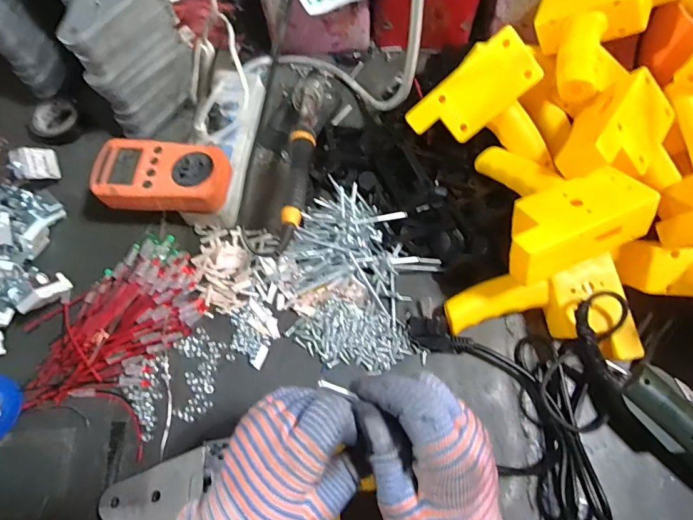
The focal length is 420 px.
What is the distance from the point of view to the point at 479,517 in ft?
0.70

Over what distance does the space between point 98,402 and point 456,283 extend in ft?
1.19

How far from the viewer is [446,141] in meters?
0.47

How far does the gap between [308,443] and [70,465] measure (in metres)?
0.29

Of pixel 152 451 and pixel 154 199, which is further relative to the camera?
pixel 154 199

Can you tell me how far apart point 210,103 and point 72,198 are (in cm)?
21.5

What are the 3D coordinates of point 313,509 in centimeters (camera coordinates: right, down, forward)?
(-1.8, 13.6, 22.7)

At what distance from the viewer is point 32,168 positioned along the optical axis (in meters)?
0.45

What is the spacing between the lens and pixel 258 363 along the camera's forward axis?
40.3 cm

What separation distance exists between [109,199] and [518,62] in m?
0.42

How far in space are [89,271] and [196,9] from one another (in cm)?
32.7

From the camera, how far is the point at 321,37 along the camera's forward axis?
554 mm

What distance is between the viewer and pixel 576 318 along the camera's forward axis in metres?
0.36

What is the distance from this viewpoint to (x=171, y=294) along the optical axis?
422mm

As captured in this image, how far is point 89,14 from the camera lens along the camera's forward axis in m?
0.41

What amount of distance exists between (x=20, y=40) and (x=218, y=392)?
44.5cm

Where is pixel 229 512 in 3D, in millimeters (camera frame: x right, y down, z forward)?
(-63, 136, 223)

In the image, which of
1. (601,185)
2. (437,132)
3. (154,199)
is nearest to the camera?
(601,185)

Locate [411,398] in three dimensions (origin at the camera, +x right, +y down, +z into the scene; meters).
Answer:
(0.034, 0.072, 0.216)

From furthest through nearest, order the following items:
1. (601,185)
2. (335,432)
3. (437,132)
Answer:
(437,132) → (601,185) → (335,432)

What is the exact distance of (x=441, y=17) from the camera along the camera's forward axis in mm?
532

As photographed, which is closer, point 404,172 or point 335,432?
point 335,432

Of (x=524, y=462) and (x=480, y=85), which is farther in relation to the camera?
(x=480, y=85)
